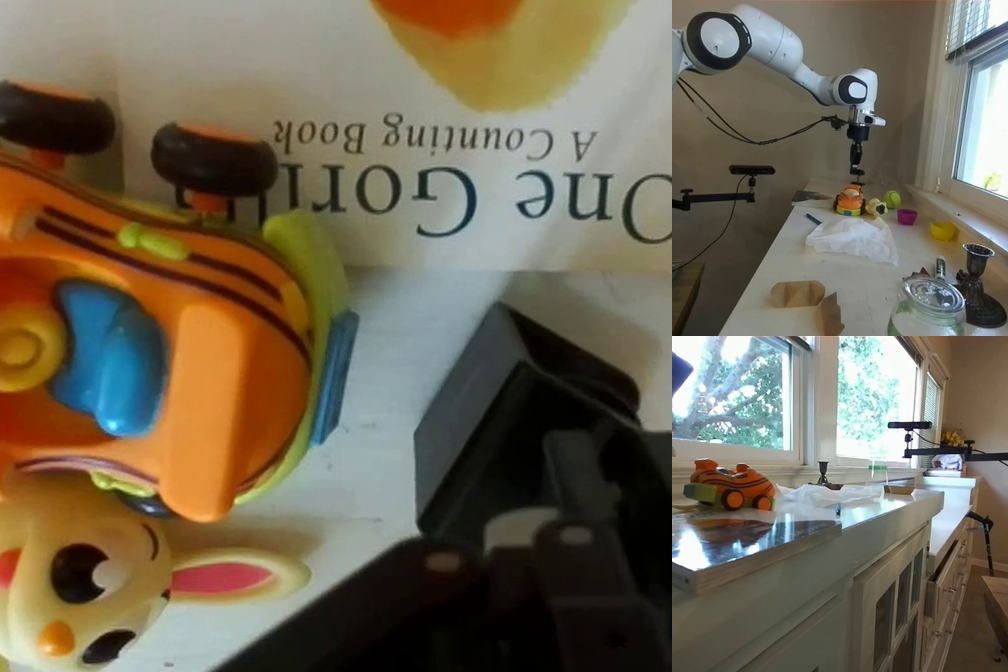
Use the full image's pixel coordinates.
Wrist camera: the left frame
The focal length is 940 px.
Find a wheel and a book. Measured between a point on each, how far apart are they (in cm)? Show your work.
Wheel: at (217, 161), depth ~ 20.9 cm
Book: at (548, 98), depth ~ 23.3 cm
Gap in the image plane ~ 7.9 cm
Depth gap = 23.3 - 20.9 = 2.4 cm
Total distance = sqrt(gap in the image plane**2 + depth gap**2) = sqrt(7.9**2 + 2.4**2) = 8.3 cm
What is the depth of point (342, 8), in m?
0.226
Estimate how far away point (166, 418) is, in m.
0.198
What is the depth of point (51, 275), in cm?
20.3
